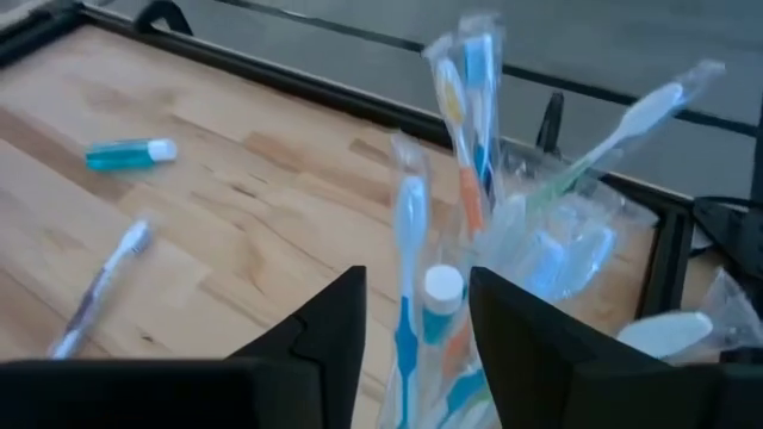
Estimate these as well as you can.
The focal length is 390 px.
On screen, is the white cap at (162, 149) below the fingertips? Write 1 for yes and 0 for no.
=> 0
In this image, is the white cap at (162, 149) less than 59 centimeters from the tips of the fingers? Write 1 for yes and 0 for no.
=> 1
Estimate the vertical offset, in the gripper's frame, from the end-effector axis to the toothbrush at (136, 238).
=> down by 87 millimeters
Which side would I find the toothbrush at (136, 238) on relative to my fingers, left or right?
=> left
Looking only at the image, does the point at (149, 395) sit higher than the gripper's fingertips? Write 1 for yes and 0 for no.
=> 0
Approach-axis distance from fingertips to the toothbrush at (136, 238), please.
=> approximately 226 millimeters
